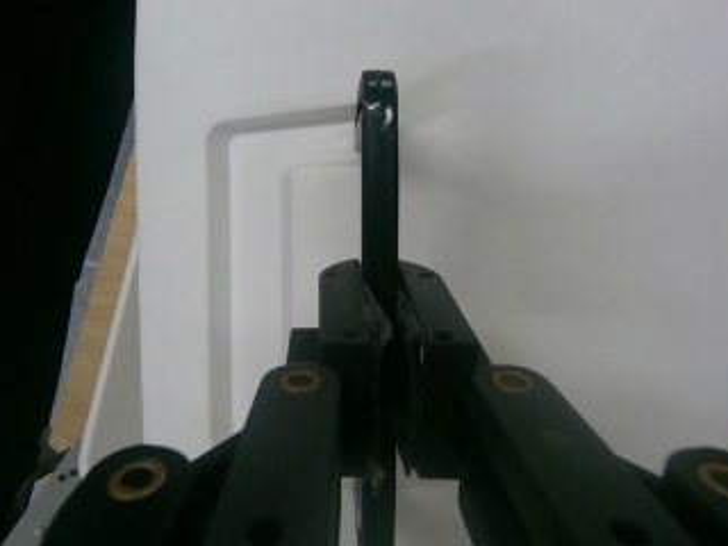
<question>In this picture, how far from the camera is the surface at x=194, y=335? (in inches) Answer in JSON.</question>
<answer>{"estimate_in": 6.2}</answer>
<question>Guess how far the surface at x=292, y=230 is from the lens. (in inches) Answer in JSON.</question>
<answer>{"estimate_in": 5.6}</answer>
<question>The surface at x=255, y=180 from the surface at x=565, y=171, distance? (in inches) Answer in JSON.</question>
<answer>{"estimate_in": 3.4}</answer>
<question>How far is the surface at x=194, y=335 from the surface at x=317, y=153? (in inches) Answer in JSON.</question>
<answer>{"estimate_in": 2.8}</answer>
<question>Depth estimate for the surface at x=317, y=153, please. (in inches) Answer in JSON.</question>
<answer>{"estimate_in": 5.3}</answer>
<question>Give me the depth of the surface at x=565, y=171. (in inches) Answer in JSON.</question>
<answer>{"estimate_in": 4.1}</answer>
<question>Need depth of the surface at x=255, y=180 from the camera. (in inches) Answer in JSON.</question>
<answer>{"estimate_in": 5.8}</answer>
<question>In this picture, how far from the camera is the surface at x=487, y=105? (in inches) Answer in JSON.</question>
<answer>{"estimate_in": 4.4}</answer>
